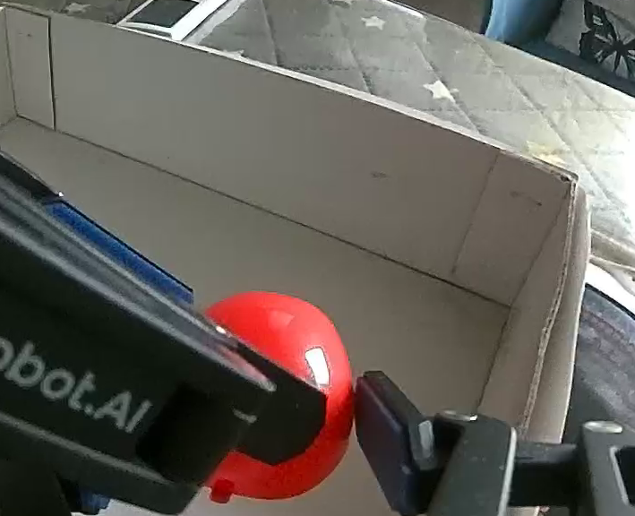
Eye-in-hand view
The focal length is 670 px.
Q: From the camera's point of view, is pixel (x=116, y=452) more than 3 cm away?
A: Yes
Q: Looking at this photo, what's the depth of pixel (x=30, y=13) (cm)?
A: Around 28.3 cm
Q: Report the depth value at pixel (x=450, y=106). Report lengths in cm.
A: Around 40.9 cm
